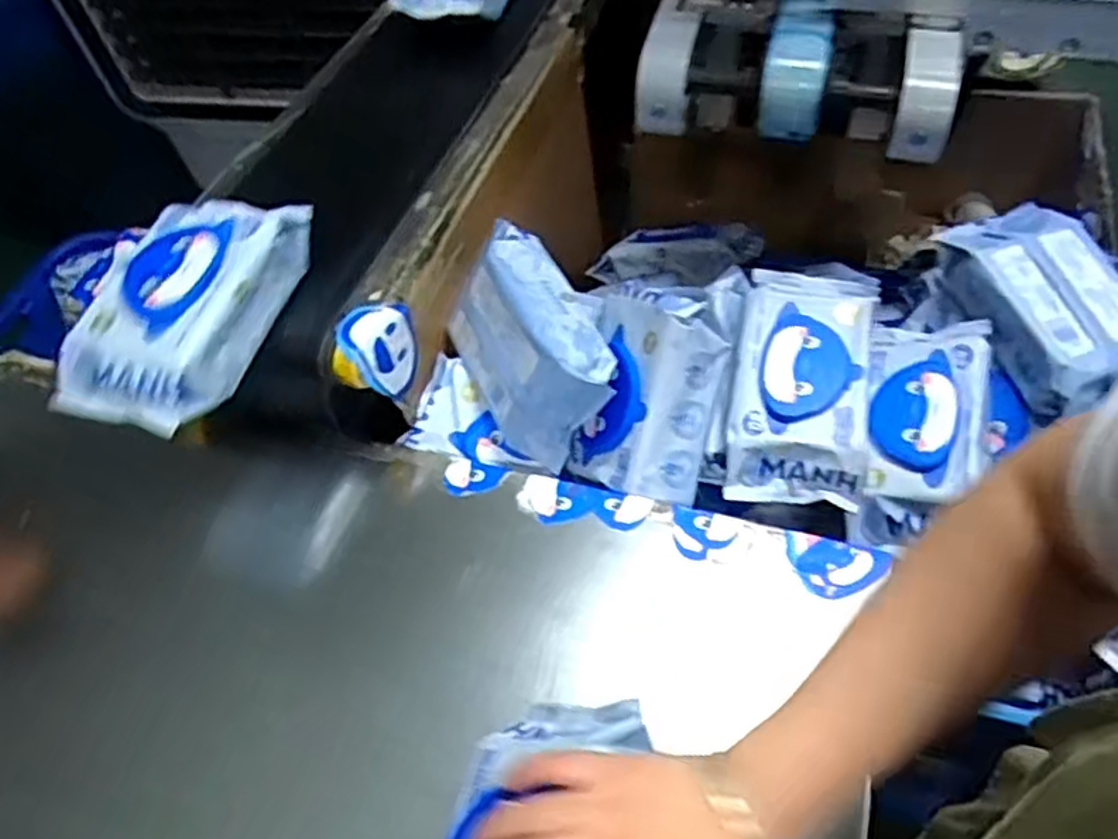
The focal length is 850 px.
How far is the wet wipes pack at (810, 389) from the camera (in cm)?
71.4
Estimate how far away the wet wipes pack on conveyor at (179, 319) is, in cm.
68.1
